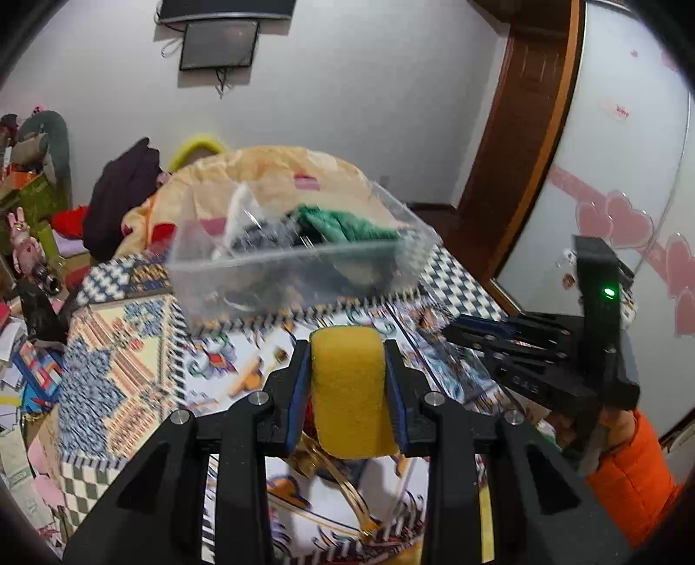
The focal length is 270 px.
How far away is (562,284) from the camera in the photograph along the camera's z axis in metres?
0.69

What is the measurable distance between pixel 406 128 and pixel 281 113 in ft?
2.98

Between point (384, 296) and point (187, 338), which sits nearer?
point (187, 338)

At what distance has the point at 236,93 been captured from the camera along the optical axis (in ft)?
3.62

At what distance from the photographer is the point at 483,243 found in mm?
2104

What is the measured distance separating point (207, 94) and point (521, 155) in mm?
2169

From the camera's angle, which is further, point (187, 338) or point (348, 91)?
point (348, 91)

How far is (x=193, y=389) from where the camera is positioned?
172mm

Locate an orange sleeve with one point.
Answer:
(629, 469)

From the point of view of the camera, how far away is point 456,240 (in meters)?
2.12

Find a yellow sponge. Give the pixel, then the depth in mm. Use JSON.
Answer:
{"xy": [347, 391], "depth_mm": 101}

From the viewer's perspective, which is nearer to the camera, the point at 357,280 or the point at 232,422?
the point at 232,422

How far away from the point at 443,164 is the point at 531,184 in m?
1.12

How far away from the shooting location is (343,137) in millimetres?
1566

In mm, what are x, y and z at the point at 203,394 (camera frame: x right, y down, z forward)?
(-112, 88, 172)

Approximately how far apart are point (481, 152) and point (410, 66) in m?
1.00

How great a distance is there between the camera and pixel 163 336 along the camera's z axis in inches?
7.91

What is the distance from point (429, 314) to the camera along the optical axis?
0.29 m

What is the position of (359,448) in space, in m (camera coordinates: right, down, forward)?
(0.005, 0.074, 0.101)

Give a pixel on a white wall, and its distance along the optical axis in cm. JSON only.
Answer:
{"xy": [369, 100], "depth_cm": 144.6}
